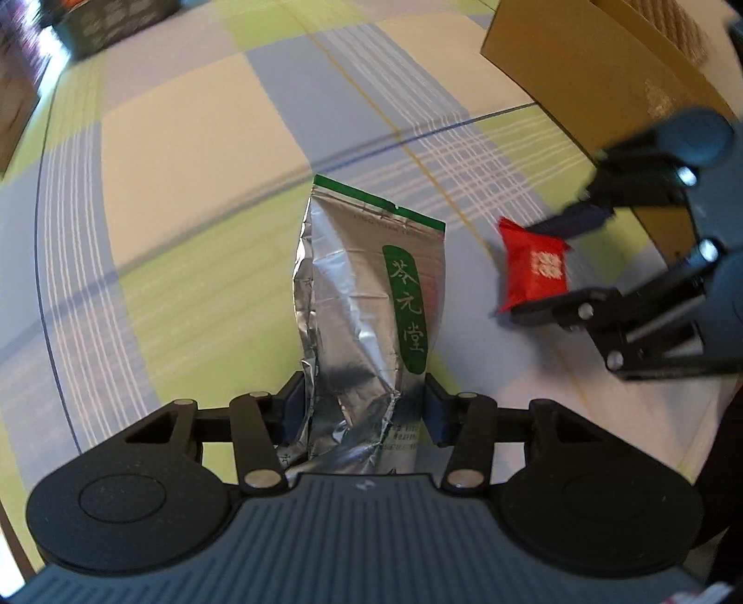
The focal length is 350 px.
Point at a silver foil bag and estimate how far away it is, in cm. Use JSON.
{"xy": [370, 259], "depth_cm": 14.4}
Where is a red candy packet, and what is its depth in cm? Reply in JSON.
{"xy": [535, 275], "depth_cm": 16.7}
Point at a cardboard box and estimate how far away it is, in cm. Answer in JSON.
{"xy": [594, 63], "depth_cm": 19.8}
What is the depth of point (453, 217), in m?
0.202
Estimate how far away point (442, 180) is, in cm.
21.1
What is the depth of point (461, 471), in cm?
6.2
